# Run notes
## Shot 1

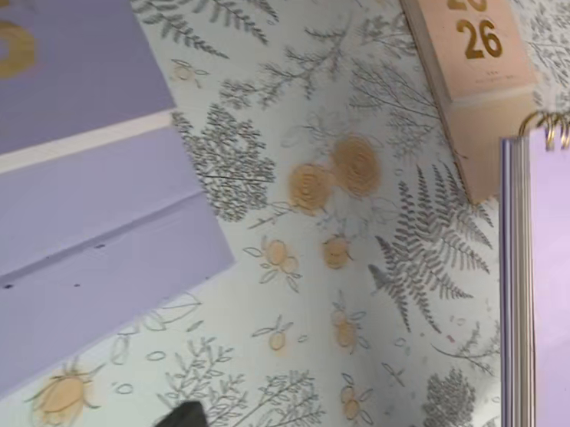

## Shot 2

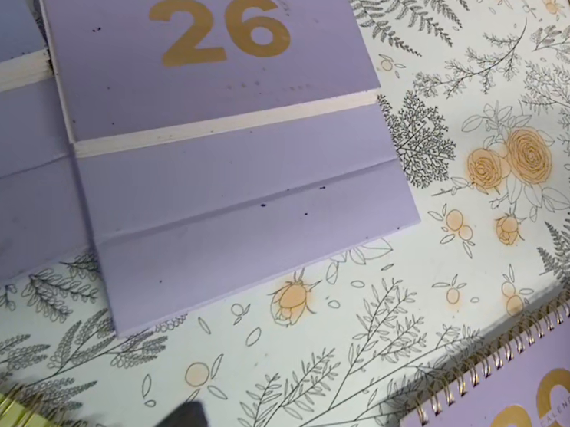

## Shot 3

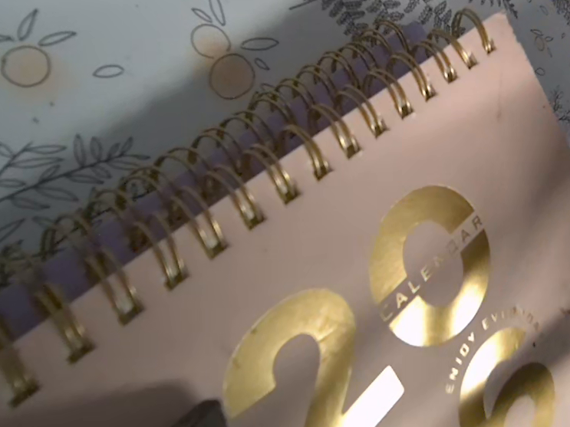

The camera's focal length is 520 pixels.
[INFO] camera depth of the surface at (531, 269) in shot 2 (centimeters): 31.1
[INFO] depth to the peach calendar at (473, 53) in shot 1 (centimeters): 42.5
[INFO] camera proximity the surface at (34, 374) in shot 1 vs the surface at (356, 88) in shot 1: surface at (34, 374) in shot 1
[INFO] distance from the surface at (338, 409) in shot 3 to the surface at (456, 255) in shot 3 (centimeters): 4.1
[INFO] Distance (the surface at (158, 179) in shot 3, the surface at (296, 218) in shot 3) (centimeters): 4.0
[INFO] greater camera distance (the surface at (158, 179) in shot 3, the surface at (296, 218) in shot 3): surface at (158, 179) in shot 3
